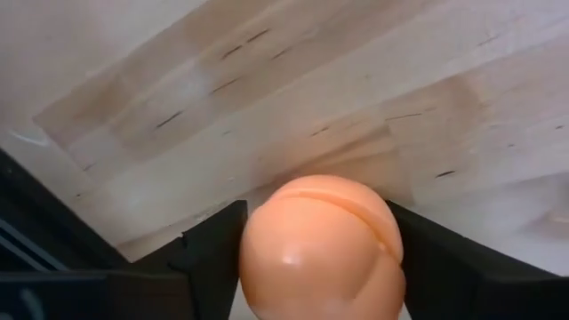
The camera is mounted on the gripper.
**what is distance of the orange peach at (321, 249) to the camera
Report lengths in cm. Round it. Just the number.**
7

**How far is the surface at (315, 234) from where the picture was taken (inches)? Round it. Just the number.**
3

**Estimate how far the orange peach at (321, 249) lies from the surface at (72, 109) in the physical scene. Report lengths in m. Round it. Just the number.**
0.11

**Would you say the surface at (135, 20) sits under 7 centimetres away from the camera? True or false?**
False.

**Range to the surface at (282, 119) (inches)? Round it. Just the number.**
4

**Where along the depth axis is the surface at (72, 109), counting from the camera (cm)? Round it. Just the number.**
12

